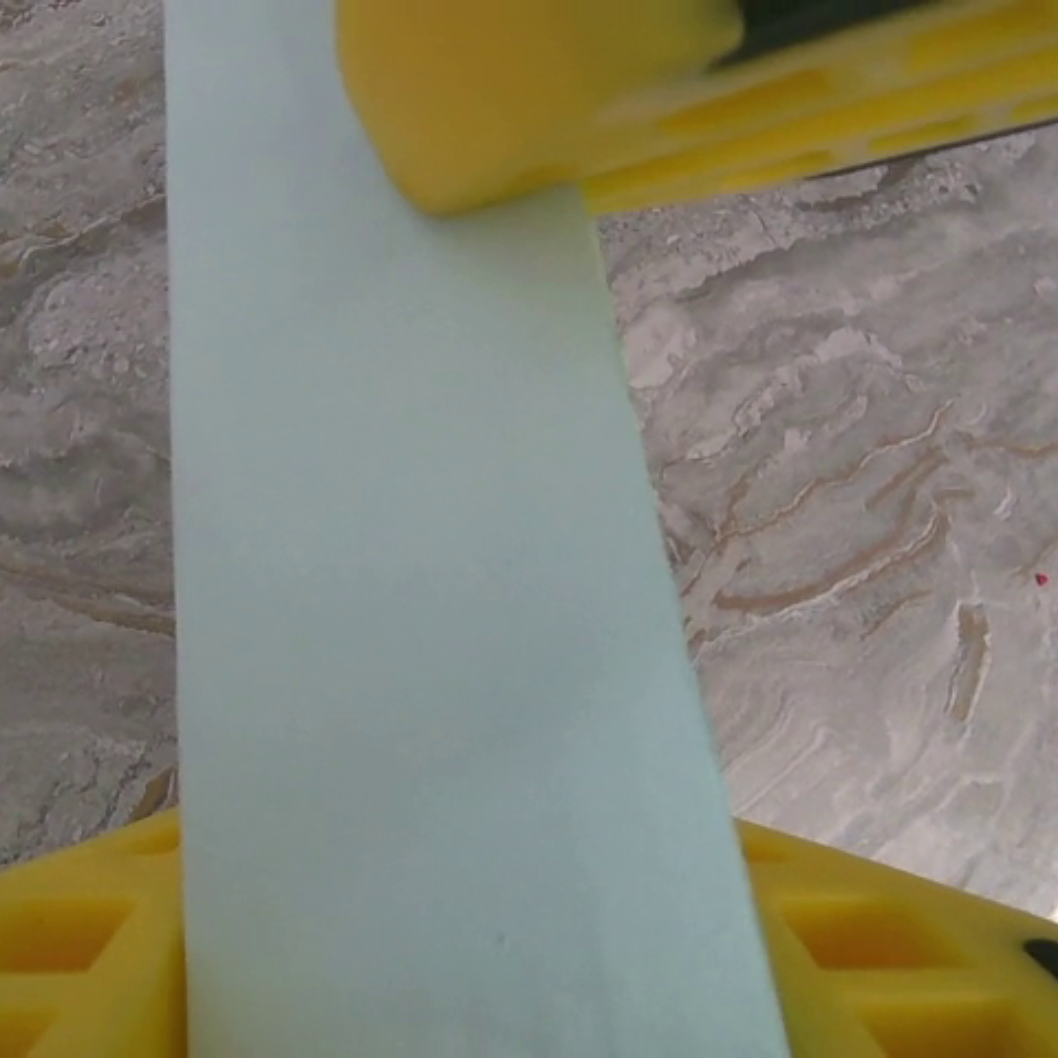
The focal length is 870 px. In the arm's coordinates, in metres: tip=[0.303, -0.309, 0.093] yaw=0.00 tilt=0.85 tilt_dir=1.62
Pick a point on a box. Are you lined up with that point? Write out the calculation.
Box: pixel (433, 618)
Going straight down, the gripper lands at: (454, 855)
Gap right in the image ≈ 0.001 m
Gap up in the image ≈ 0.015 m
Image right, in the arm's axes = (cos(yaw), sin(yaw)) = (cos(0.00), sin(0.00)) = (1.000, 0.000)
Image up, in the arm's axes = (-sin(yaw), cos(yaw)) = (0.000, 1.000)
Move = gap right * image right + gap up * image up = 0.001 * (1.000, 0.000) + 0.015 * (0.000, 1.000) = (0.001, 0.015) m
Target = tip + move = (0.303, -0.309) + (0.001, 0.015) = (0.304, -0.294) m
Distance to move = sqrt(0.001^2 + 0.015^2) = 0.015 m
Lined up (within 0.02 m)? 0.015 < 0.02, so yes
